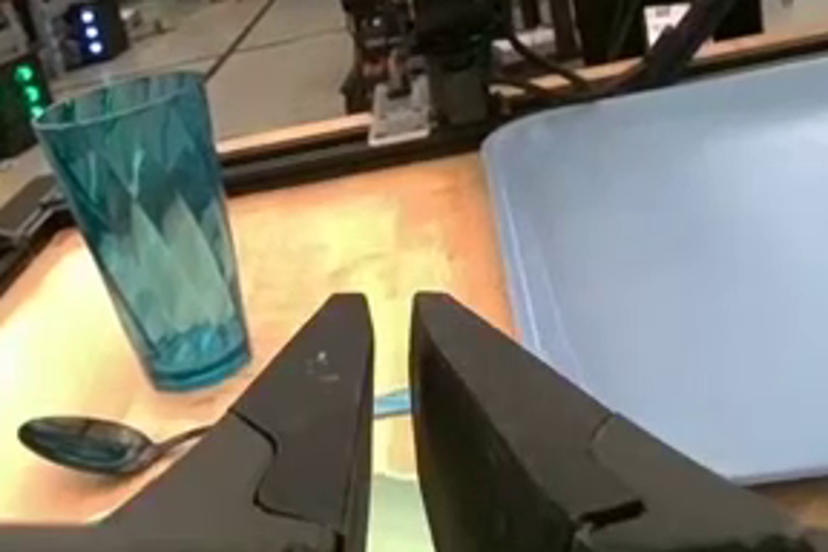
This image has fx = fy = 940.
Given the cup at (125,136), is the spoon at (93,447) down or up from it in the picture?
Down

Is the cup at (125,136) narrow enough for a parallel gripper with a 5 cm stroke?
No

With the wrist camera held in place, toward which side should the spoon at (93,447) be moved to centre it horizontally in the image?
Right

